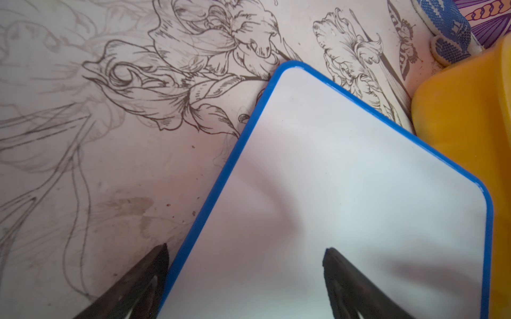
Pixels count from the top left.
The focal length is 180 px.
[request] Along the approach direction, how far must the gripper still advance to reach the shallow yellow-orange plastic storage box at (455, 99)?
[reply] 4.5 inches
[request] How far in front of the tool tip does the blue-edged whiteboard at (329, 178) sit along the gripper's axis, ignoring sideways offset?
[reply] 1.9 inches
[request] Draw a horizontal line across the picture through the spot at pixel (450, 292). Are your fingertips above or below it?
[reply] Above
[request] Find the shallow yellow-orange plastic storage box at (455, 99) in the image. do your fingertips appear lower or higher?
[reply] Lower
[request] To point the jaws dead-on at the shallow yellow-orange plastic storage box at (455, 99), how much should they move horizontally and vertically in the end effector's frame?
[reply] Right: 7.9 inches, up: 2.2 inches
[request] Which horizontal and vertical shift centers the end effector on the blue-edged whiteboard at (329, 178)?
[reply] Right: 2.4 inches, up: 0.6 inches
